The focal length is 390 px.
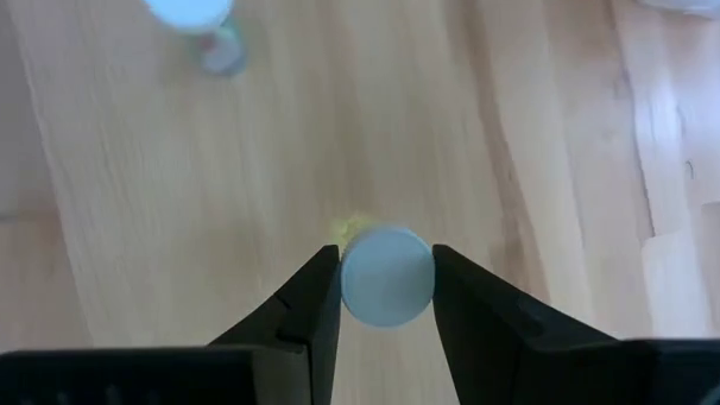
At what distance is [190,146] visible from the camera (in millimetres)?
176

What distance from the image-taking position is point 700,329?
27.5 cm

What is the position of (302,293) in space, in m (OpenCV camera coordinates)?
(-0.011, 0.018, 0.075)

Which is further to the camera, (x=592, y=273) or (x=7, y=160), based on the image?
(x=592, y=273)

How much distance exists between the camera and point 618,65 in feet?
0.86

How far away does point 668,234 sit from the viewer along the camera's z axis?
10.60 inches

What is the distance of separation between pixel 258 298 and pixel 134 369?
0.503 feet

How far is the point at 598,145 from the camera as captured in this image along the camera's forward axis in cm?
25.9

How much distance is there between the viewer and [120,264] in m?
0.17

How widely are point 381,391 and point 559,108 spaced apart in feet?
0.68

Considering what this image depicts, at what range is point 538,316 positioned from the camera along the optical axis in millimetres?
68

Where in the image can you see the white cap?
(385, 276)

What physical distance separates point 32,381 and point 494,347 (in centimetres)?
6.8

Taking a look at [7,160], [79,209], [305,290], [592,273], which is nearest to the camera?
[305,290]

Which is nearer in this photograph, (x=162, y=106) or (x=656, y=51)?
(x=162, y=106)

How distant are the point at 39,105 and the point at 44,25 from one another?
0.114 ft

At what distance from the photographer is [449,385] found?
199mm

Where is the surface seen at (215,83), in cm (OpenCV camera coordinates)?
(-6.7, -5.5, 17.7)
